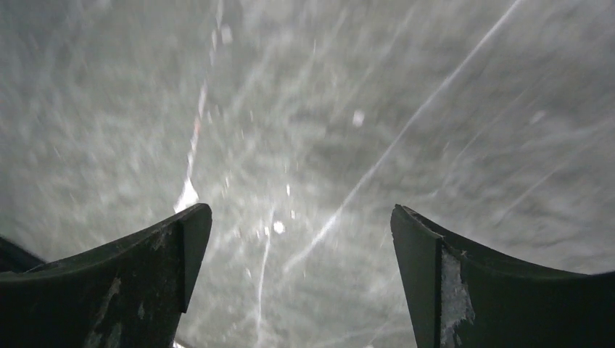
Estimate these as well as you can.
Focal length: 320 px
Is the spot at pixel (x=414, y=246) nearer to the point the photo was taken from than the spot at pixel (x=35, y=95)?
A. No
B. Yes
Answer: B
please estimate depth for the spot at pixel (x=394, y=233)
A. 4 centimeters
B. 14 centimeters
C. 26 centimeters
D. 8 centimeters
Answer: B
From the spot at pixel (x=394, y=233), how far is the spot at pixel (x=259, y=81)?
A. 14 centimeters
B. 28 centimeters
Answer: A
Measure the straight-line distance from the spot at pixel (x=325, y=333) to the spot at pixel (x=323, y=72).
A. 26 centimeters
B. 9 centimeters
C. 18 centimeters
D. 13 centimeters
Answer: C
